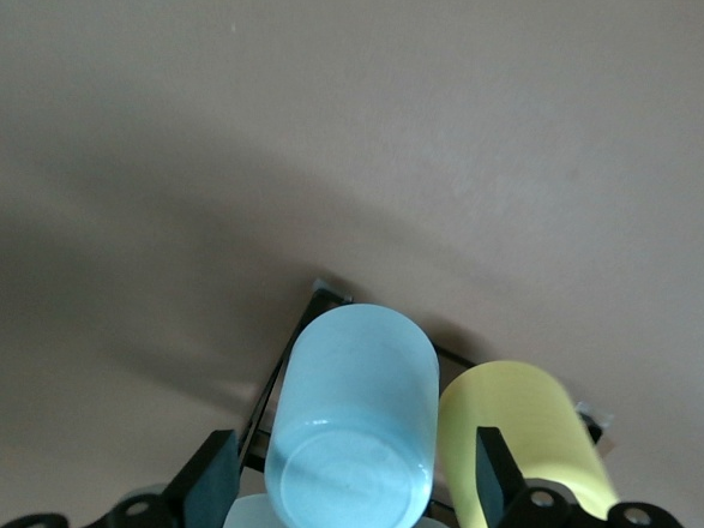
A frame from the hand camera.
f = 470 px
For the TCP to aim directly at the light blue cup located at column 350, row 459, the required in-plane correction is 0.1 inches to the left and 0.1 inches down.
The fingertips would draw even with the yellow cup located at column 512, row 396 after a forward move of 2.1 inches.
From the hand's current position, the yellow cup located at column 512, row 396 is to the right.
